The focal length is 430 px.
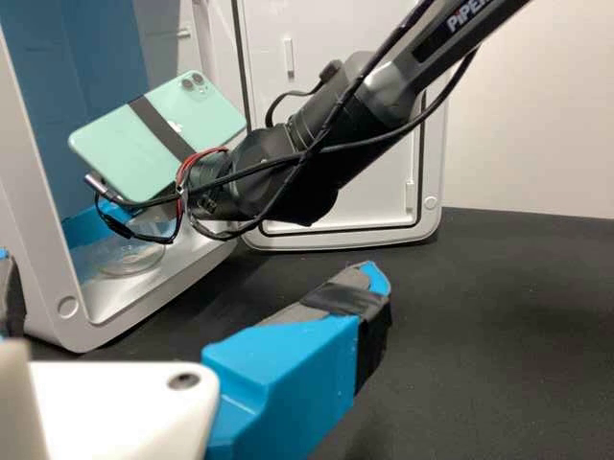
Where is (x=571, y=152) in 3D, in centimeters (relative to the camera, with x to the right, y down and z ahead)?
(36.2, -10.7, 59.1)

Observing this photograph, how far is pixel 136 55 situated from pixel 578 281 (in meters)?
0.549

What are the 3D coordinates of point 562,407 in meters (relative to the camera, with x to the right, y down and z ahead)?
(0.178, 0.122, 0.301)

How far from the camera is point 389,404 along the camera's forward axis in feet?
1.026

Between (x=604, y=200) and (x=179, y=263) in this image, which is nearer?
(x=179, y=263)

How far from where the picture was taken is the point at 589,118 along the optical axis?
56.7cm

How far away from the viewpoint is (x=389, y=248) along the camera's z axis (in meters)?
0.558

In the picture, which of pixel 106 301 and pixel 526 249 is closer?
pixel 106 301

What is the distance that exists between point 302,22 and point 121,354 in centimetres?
38.0

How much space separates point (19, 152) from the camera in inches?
12.50

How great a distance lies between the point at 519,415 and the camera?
11.70 inches

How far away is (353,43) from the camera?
473 mm

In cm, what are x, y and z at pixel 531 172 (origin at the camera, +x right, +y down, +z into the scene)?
(32.3, -8.4, 61.9)

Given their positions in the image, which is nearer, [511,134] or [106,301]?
[106,301]

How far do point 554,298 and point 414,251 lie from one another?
0.162 metres

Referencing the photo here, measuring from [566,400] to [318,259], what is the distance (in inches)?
11.89

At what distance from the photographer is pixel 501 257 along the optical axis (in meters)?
0.513

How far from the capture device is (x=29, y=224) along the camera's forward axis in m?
0.328

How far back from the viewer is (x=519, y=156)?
0.618 metres

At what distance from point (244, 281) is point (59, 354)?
19.4cm

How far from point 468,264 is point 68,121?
526 millimetres
